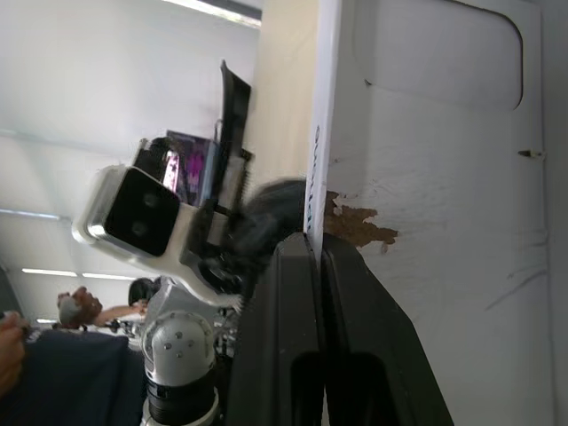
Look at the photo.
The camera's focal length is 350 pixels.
What's the depth of the point at (474, 303) in this frame?
=> Somewhere near 5.0 inches.
How far from the camera would you say the point at (209, 290) is?
=> Estimated at 7.7 inches.
The point at (311, 288) vs the point at (429, 200), which is nearer the lens?
=> The point at (311, 288) is nearer the lens.
From this vantage point, how far off is the point at (483, 314)?
=> Roughly 5.0 inches from the viewpoint.
The point at (207, 358): more than 5 inches from the lens or not? (Y/N)
=> Y
depth from camera for the point at (402, 320)
=> Estimated at 2.5 inches.
